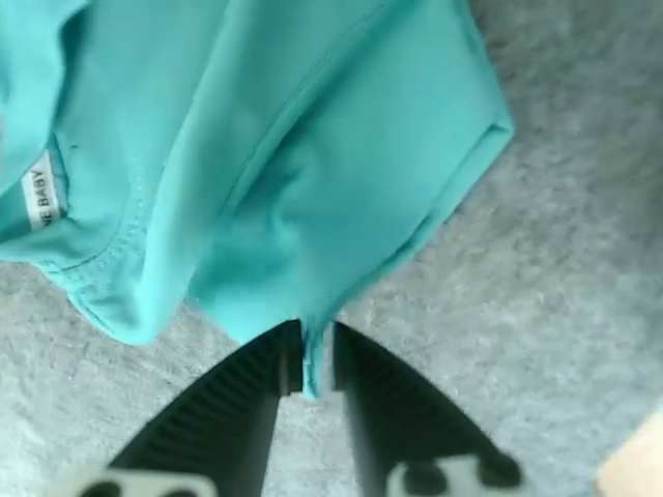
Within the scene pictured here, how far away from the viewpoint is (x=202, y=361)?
0.173 meters

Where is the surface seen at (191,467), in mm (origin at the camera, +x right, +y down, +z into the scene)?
(-23, 39, 83)

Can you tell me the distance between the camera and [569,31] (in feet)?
0.401

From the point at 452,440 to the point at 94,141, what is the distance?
0.391 ft

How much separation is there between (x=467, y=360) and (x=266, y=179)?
0.094 meters

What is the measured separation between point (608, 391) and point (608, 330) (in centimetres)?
2.5

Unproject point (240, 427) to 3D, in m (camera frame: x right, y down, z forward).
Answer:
(-0.016, 0.036, 0.093)

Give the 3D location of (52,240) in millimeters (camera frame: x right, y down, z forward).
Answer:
(-80, -1, 141)

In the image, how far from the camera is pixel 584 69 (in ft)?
0.410

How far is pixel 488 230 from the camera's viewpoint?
0.473ft

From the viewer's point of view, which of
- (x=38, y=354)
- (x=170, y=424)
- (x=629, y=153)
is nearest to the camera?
(x=170, y=424)

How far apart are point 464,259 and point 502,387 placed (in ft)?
0.172

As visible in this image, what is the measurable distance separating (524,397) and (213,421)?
0.120 meters

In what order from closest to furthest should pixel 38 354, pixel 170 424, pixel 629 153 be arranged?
1. pixel 170 424
2. pixel 629 153
3. pixel 38 354

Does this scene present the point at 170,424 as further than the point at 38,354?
No

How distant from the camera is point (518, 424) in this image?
0.564ft

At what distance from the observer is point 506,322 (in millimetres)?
156

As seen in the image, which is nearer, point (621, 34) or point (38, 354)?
point (621, 34)

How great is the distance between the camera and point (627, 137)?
130mm

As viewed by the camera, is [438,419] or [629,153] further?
[629,153]

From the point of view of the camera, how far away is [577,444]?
0.173 metres

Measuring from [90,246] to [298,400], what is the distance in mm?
92

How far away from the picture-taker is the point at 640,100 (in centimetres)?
12.6
